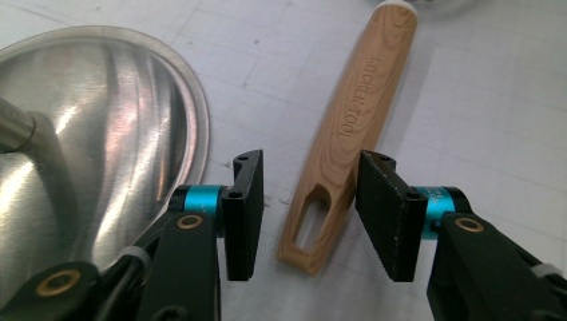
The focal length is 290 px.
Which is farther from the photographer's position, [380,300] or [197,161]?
[197,161]

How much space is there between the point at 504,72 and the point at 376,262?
4.41 inches

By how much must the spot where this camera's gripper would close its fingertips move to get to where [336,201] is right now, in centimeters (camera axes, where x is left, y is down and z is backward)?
(-0.8, 0.6, 1.8)

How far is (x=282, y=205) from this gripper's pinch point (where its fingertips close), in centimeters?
1.6

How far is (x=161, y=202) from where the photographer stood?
4.73 inches

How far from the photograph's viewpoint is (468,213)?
7.5 centimetres

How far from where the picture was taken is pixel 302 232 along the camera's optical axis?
115 millimetres

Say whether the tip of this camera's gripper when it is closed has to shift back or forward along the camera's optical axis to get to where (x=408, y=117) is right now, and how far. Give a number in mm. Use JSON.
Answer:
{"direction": "forward", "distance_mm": 19}

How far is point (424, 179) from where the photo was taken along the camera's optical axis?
12.1 centimetres

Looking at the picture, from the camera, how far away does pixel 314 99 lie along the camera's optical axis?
0.139 metres

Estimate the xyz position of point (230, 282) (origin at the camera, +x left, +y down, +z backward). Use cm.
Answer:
(2.0, 4.7, -11.0)

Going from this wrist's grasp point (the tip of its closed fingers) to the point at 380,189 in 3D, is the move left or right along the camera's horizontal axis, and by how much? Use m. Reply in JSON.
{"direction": "right", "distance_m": 0.017}

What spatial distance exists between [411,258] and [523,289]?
26 mm

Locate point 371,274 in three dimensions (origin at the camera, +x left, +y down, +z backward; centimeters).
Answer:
(-3.3, 4.3, -10.9)

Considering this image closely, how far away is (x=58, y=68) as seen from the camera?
5.82 inches

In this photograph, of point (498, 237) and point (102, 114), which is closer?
point (498, 237)

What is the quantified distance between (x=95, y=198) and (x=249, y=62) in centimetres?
9.5

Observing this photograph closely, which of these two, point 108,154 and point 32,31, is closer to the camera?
point 108,154

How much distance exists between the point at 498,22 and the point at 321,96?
0.340 ft

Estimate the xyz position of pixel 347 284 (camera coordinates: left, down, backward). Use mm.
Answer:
(-24, 46, -108)

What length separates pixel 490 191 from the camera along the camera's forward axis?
0.118 m

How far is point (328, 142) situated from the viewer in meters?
0.114

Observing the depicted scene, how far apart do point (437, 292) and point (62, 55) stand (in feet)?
0.640

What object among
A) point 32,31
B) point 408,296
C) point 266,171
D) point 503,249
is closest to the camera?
point 503,249

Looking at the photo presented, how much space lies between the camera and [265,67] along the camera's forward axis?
0.147 metres

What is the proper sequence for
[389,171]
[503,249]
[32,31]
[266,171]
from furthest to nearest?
[32,31], [266,171], [389,171], [503,249]

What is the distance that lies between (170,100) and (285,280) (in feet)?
0.315
